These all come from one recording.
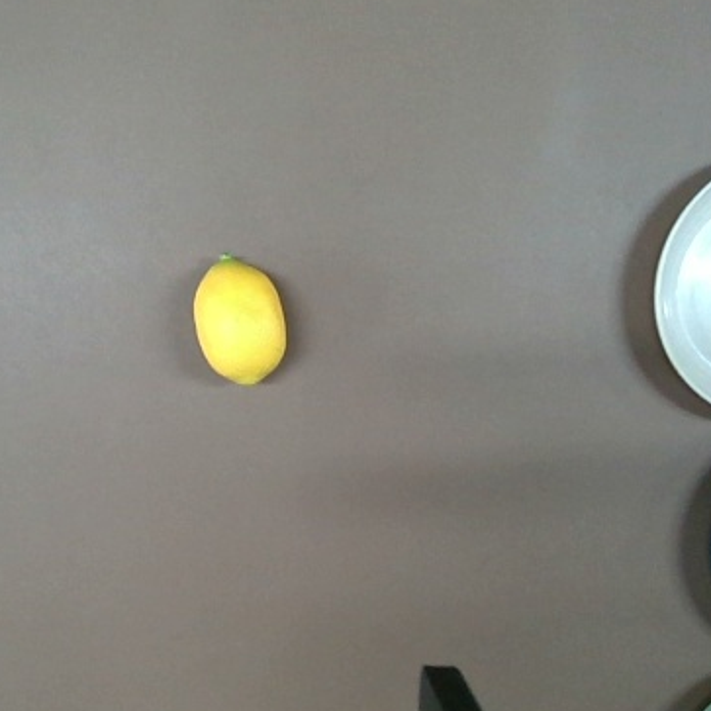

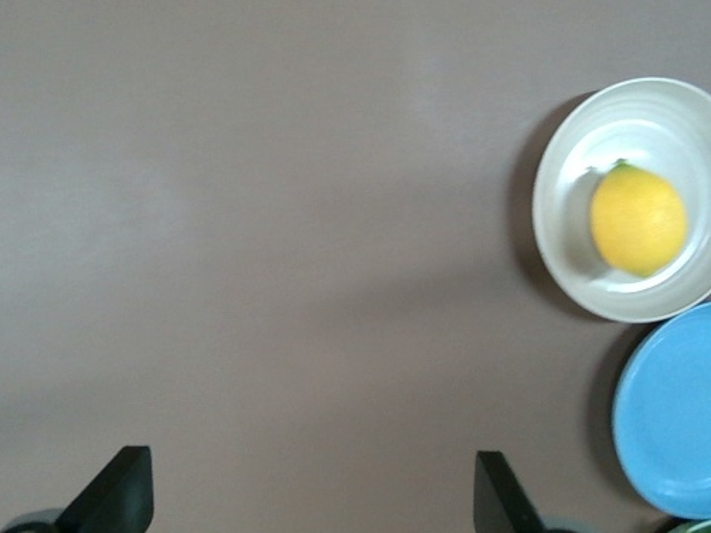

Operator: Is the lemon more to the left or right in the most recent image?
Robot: right
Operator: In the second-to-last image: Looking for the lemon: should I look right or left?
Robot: left
